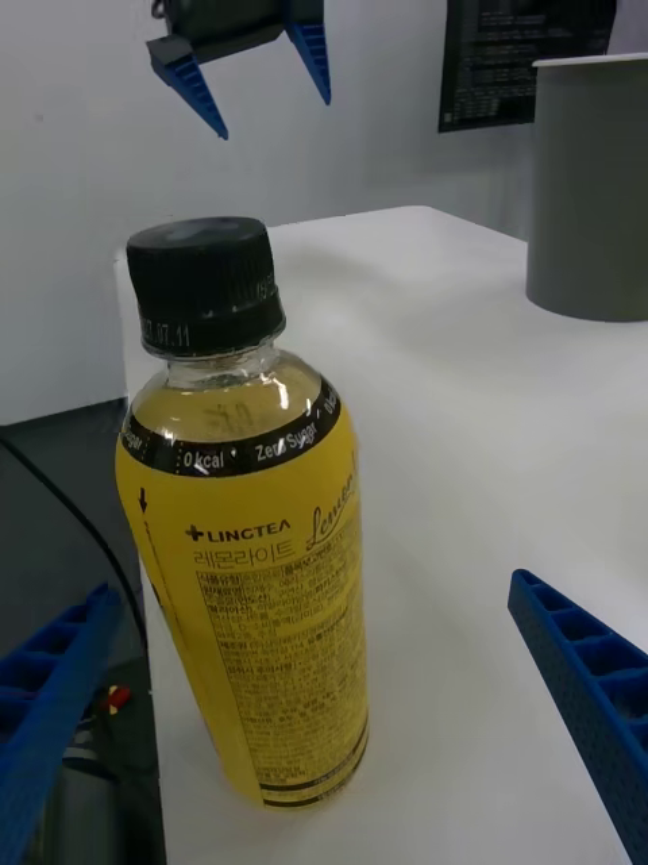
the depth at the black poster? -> 1473 mm
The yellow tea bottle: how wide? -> 56 mm
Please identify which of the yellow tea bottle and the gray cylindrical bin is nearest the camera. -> The yellow tea bottle
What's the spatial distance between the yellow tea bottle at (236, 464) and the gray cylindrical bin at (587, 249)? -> 525 mm
